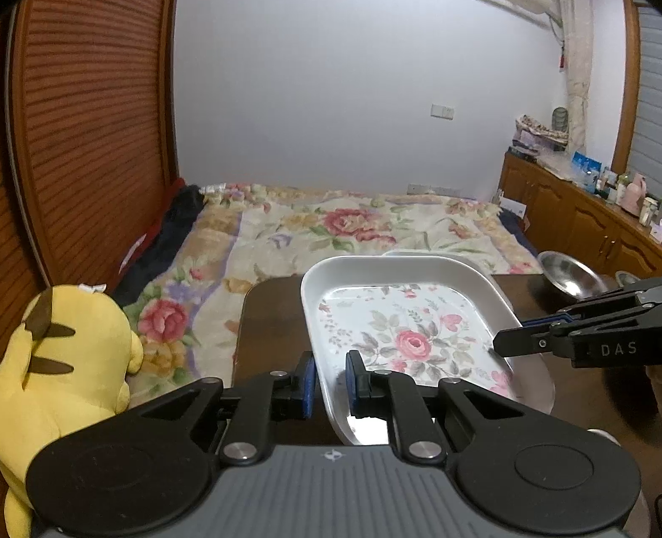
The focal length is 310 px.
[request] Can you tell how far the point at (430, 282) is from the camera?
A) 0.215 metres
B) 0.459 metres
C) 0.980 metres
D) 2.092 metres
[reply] A)
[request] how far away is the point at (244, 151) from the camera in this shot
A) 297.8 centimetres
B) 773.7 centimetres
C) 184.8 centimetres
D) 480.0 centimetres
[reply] C)
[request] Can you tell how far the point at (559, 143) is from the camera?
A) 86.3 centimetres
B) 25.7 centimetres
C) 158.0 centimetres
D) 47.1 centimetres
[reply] C)
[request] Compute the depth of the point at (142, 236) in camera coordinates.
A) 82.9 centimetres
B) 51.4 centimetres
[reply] A)
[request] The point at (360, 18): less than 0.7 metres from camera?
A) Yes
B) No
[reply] B)
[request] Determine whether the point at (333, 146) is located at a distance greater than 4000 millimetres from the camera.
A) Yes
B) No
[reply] B)
